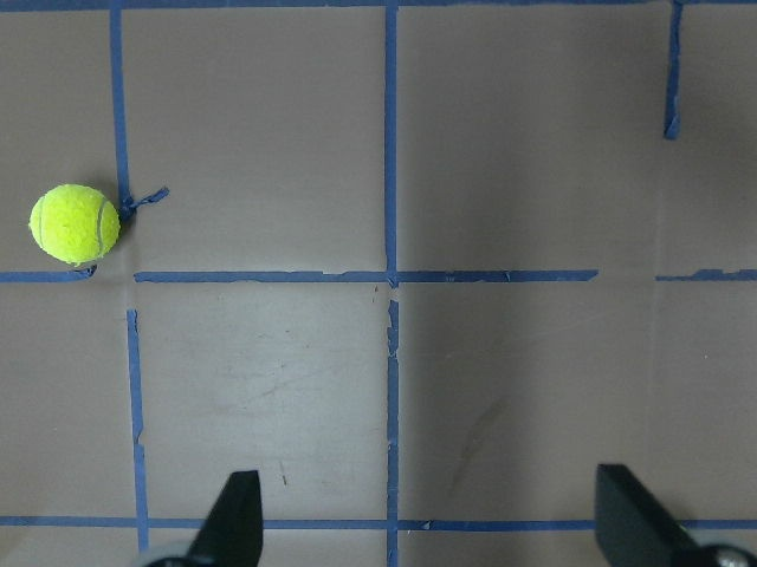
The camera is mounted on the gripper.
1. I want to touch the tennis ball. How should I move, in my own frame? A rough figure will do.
262 mm to the left, 74 mm up and 290 mm forward from the fingertips.
